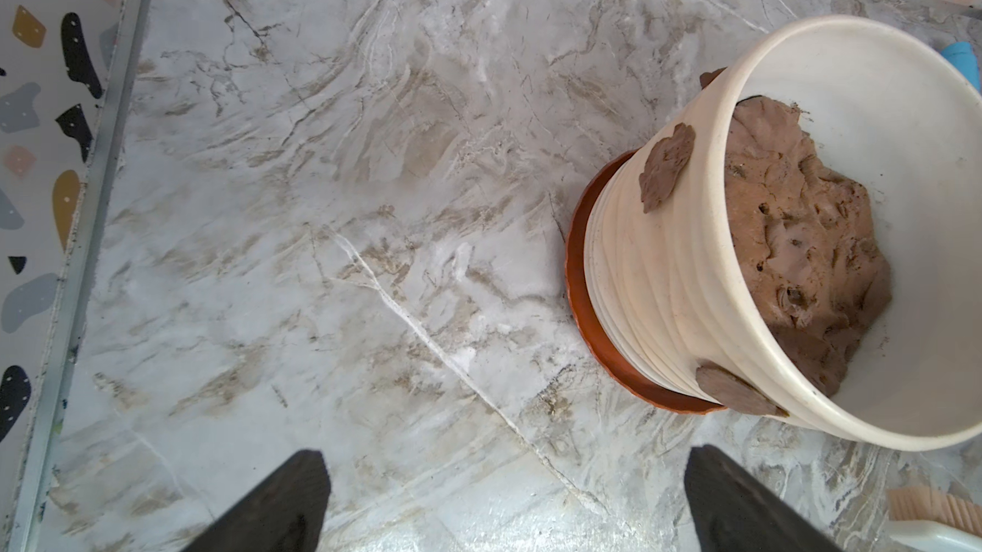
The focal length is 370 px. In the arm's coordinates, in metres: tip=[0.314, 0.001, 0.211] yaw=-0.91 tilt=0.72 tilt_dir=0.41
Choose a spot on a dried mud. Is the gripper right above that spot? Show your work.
Dried mud: at (667, 166)
Going straight down, the gripper lands at: (454, 386)
Gap right in the picture ≈ 0.090 m
Gap up in the picture ≈ 0.109 m
Picture right, in the arm's axes = (cos(yaw), sin(yaw)) = (cos(-0.91), sin(-0.91)) = (0.614, -0.790)
Picture up, in the arm's axes = (-sin(yaw), cos(yaw)) = (0.790, 0.614)
Move = gap right · picture right + gap up · picture up = 0.090 · (0.614, -0.790) + 0.109 · (0.790, 0.614) = (0.141, -0.004) m
New position = tip + move = (0.314, 0.001) + (0.141, -0.004) = (0.455, -0.003) m
Distance to move = √(0.141² + (-0.004)²) = 0.141 m
Lined up (within 0.02 m)? 0.141 ≥ 0.02, so no
